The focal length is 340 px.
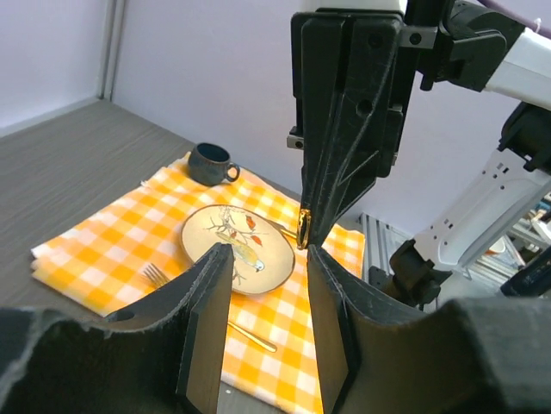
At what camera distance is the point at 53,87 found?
2.244 feet

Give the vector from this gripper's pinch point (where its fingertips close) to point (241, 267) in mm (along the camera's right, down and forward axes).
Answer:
(-53, 77, 400)

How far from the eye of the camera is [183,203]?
2.012 feet

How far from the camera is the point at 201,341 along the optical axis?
3.27 inches

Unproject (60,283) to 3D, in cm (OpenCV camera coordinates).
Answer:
(-26.4, 9.1, 41.0)

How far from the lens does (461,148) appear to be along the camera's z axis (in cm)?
76.1

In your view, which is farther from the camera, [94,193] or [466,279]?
[466,279]

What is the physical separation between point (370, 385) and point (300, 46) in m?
0.18

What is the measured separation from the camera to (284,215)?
72.7 cm

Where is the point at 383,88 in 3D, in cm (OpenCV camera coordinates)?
(5.9, -6.7, 18.6)

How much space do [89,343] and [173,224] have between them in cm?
54.5

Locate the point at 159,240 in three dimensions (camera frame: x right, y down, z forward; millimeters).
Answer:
(-183, 49, 529)

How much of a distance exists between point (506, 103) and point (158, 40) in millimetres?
764

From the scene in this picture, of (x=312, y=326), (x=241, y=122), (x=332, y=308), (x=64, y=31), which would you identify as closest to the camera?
(x=332, y=308)

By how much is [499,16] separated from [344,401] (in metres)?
0.31

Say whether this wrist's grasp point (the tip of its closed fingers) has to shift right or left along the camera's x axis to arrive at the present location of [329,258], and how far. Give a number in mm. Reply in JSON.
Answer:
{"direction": "right", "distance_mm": 22}

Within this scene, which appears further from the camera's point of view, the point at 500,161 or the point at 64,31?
the point at 64,31

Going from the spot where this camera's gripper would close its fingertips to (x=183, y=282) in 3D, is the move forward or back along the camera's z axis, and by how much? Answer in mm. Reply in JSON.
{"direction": "back", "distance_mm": 52}

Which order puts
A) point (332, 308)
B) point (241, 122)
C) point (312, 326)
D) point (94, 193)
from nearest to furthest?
point (332, 308) < point (312, 326) < point (94, 193) < point (241, 122)

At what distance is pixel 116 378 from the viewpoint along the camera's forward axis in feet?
0.15

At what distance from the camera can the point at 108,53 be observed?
2.554 feet

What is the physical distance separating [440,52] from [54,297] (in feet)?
1.56

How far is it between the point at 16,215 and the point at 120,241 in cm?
14.2

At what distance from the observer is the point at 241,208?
0.66 meters

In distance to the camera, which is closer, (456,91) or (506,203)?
(506,203)

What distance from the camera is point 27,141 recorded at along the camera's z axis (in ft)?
1.93

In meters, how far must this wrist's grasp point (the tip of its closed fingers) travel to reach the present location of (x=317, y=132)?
0.07
